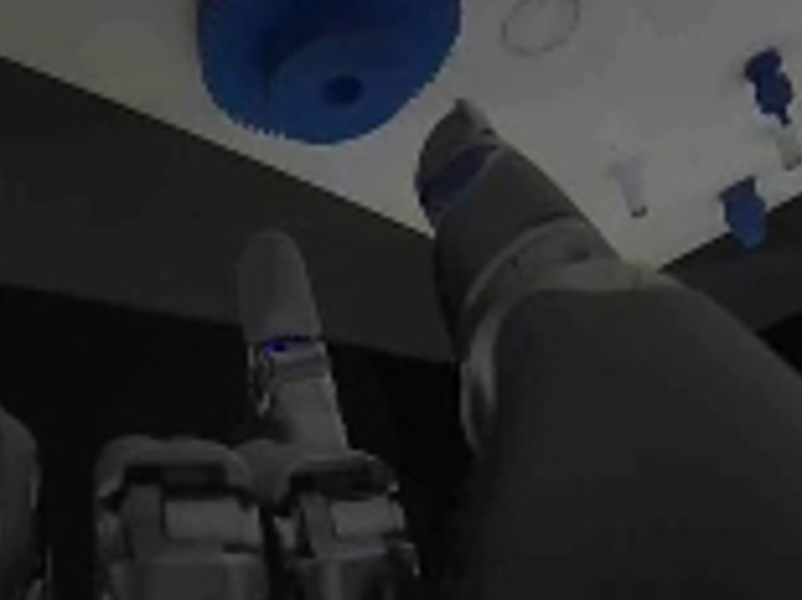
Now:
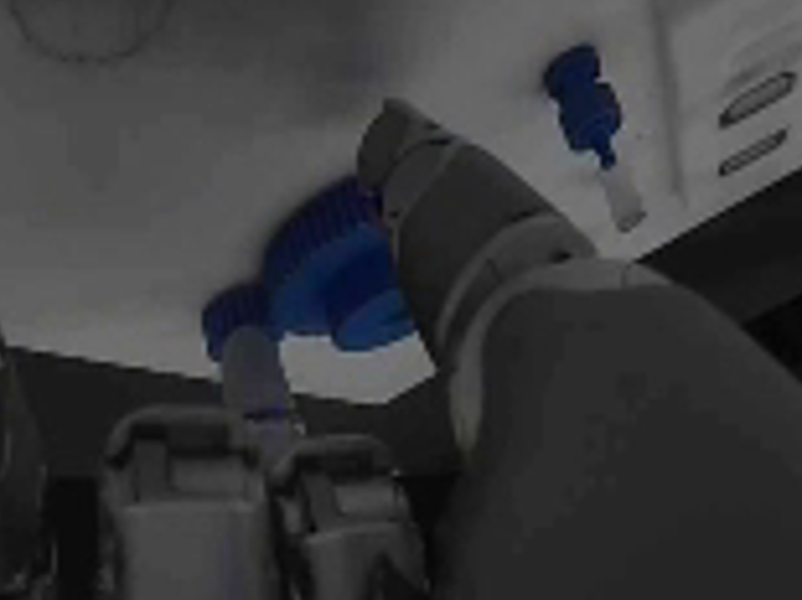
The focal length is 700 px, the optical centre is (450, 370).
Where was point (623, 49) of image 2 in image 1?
[795, 51]
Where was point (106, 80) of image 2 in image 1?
[525, 60]
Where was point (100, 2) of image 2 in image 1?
[539, 22]
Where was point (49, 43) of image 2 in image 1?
[507, 39]
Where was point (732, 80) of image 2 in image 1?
out of view
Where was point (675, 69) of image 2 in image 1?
out of view
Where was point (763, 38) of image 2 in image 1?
out of view
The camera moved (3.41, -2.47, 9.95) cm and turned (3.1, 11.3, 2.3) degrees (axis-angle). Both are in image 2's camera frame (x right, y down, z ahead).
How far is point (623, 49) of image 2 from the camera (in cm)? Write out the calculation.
In image 1: (795, 51)
Lens distortion: too large to triangulate
Depth by eye ≈ 15.2 cm
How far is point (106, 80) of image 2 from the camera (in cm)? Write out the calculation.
In image 1: (525, 60)
Lens distortion: too large to triangulate
Depth by eye ≈ 9.9 cm
